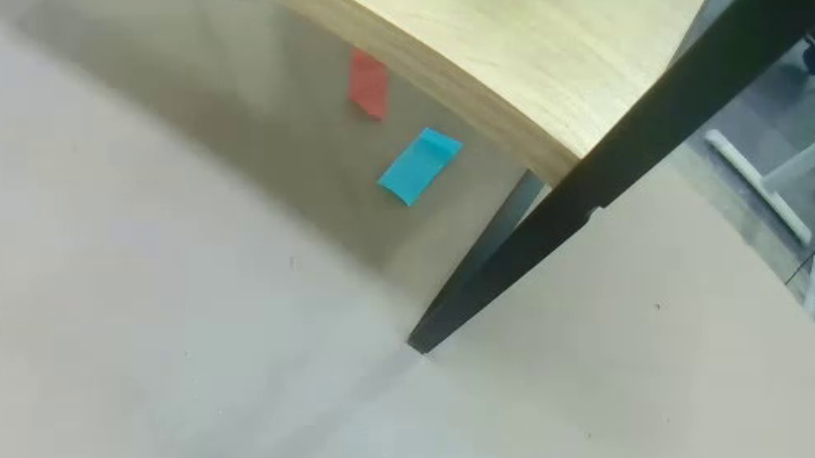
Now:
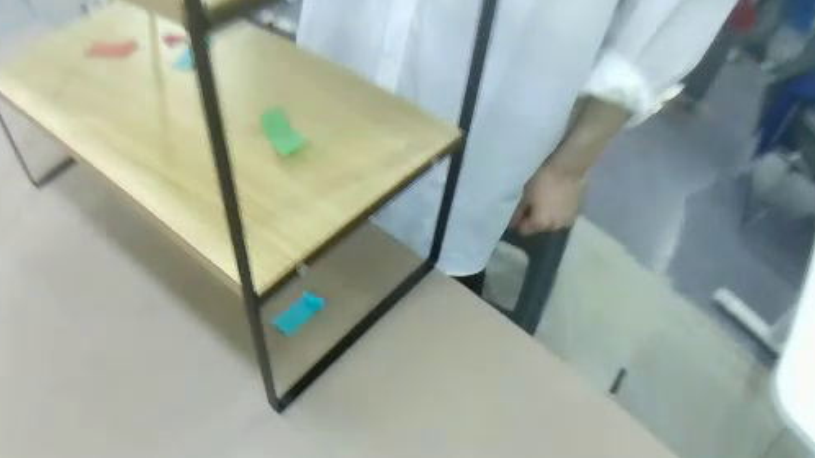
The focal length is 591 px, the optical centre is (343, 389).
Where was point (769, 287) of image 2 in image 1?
[755, 131]
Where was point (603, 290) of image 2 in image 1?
hidden
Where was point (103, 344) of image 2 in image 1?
[70, 245]
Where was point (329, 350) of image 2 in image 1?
[487, 233]
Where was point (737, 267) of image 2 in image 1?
[726, 108]
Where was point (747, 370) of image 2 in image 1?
[742, 217]
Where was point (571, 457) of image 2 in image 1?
[781, 387]
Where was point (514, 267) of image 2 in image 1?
hidden
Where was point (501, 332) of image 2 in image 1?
[692, 208]
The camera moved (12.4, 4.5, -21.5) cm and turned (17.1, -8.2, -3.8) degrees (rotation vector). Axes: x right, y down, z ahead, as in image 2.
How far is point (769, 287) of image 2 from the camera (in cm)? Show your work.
In image 1: (755, 131)
Lens distortion: too large to triangulate
Depth by eye ≈ 155.6 cm
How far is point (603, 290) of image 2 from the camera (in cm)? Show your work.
In image 1: hidden, so can't triangulate
Depth by eye ≈ 152.1 cm
